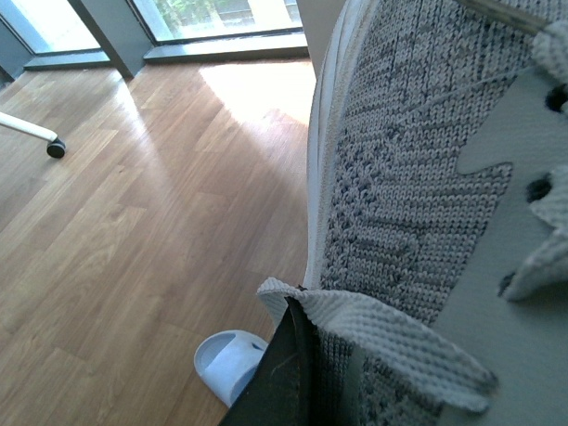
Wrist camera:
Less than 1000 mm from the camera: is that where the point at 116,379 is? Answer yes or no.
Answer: Yes
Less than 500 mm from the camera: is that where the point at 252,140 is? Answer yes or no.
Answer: No
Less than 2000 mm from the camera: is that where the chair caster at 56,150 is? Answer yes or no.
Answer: Yes
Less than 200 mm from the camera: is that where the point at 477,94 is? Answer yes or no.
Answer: Yes
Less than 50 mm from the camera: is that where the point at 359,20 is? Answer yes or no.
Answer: No
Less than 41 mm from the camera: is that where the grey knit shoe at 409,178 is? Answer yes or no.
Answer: No
